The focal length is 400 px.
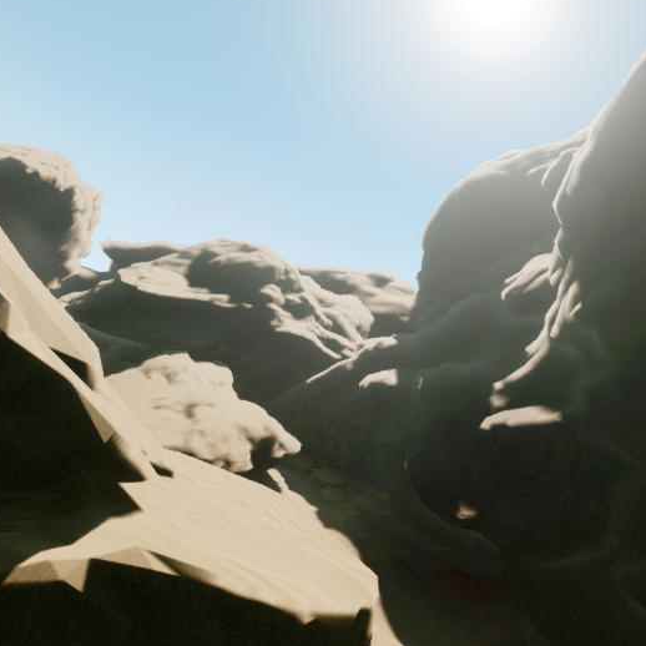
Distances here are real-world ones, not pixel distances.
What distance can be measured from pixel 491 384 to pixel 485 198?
45.6 m

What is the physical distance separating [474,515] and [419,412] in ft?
50.3

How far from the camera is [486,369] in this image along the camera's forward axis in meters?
33.0

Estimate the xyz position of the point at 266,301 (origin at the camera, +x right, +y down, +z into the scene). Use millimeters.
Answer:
(-7322, -2753, 54046)

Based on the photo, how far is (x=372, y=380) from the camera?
44.8 metres

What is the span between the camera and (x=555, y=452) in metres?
21.6

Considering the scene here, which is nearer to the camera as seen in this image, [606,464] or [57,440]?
[57,440]

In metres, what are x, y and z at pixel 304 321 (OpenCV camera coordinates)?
(-2.44, -0.12, 59.75)

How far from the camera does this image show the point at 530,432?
74.4 feet

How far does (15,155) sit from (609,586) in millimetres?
84439

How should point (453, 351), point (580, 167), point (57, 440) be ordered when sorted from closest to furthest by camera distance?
point (57, 440)
point (580, 167)
point (453, 351)

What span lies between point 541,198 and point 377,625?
53904mm

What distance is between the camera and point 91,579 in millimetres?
4670

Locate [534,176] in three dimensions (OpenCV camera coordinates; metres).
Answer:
(32.13, -22.01, 59.19)

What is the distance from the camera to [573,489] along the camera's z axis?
20.4 meters

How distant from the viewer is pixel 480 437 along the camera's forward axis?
27776 millimetres

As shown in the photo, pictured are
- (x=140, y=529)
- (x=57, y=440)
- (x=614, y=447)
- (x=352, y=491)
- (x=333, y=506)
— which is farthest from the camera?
(x=352, y=491)

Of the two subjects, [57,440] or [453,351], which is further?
[453,351]

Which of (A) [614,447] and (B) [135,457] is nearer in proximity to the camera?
(B) [135,457]

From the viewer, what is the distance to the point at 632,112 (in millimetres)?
18637

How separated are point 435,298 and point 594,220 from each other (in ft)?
175

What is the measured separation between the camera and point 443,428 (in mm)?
32075

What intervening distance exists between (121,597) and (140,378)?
3354cm
